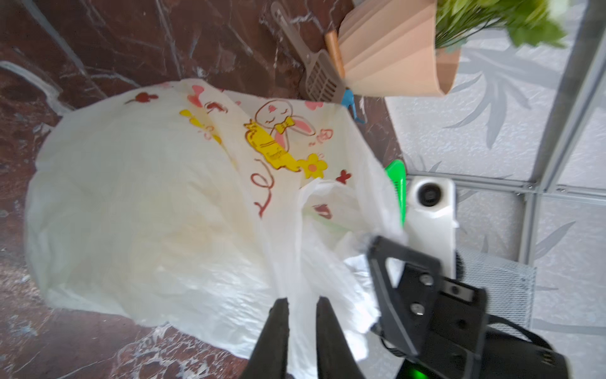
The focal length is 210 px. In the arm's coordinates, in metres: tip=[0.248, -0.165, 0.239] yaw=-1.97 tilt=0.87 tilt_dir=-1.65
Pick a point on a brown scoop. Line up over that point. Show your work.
Brown scoop: at (320, 86)
Going straight down, the gripper lands at: (154, 205)
Error right in the image ≈ 0.296 m
Error up in the image ≈ 0.161 m
Image right, in the arm's axes = (cos(yaw), sin(yaw)) = (cos(-1.97), sin(-1.97)) = (-0.389, -0.921)
Image up, in the arm's axes = (-sin(yaw), cos(yaw)) = (0.921, -0.389)
Move = error right × image right + error up × image up = 0.296 × (-0.389, -0.921) + 0.161 × (0.921, -0.389) = (0.033, -0.335) m
Target = tip + move = (0.248, -0.165) + (0.033, -0.335) = (0.281, -0.500) m
Length of the move = √(0.033² + (-0.335)²) = 0.337 m
Lined up already (within 0.02 m)? 0.337 ≥ 0.02, so no
